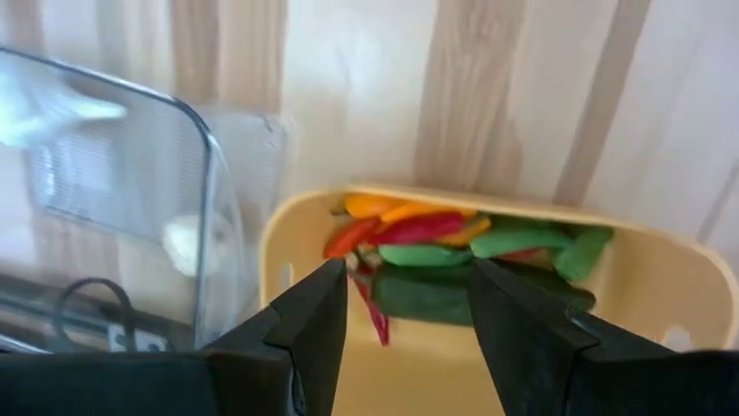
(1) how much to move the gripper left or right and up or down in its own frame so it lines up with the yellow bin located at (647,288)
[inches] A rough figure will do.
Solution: Right by 5 inches; down by 2 inches
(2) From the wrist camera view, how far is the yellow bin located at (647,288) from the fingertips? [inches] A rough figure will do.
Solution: Approximately 6 inches
